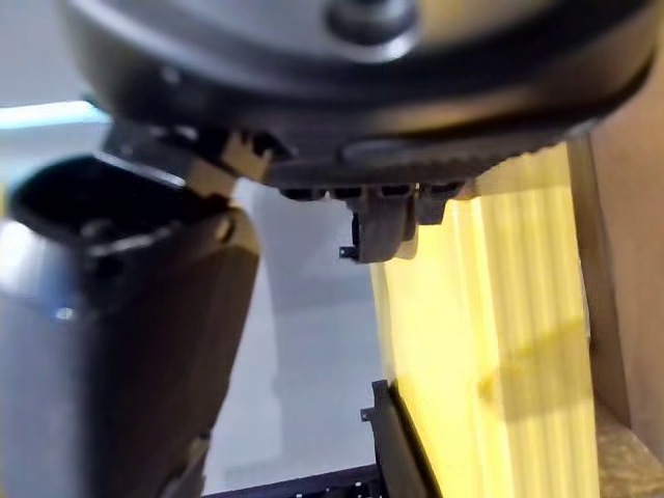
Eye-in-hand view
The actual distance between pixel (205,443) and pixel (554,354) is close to 134 millimeters.
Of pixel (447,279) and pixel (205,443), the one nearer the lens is pixel (205,443).
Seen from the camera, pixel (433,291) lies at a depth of 187 millimeters.
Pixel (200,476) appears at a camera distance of 74 millimeters.
